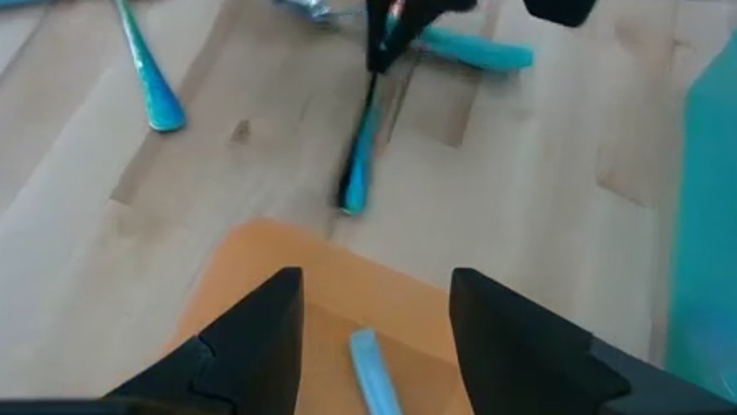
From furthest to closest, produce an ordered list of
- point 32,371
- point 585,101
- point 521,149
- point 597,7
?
point 597,7 > point 585,101 > point 521,149 > point 32,371

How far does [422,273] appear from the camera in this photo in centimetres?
30.0

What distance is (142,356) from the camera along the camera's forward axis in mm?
253

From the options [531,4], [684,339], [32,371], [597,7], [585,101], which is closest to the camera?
[32,371]

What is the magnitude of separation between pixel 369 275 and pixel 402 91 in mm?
127

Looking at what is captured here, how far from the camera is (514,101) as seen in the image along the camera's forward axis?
36.4 cm

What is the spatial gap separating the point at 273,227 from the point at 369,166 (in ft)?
0.23

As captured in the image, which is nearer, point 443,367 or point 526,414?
point 526,414

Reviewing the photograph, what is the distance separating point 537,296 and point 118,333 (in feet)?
0.73

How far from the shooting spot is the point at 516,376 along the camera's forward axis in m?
0.08

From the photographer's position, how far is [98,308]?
25.7 cm

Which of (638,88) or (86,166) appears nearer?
(86,166)

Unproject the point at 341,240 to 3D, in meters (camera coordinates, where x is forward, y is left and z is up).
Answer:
(0.298, 0.016, -0.018)

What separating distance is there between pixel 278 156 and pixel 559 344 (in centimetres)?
25.5

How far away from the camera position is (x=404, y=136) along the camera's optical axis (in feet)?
1.10

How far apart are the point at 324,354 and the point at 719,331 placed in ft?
0.64

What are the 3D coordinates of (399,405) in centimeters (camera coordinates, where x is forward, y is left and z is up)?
(26.2, -1.4, -9.6)

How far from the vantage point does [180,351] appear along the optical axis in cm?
6.9

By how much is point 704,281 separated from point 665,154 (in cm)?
10.3

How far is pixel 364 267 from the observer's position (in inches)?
11.60

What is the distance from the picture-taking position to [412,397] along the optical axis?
271 mm

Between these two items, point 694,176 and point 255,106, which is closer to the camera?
point 255,106

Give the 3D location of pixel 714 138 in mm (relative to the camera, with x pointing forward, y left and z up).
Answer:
(341, -211, 43)
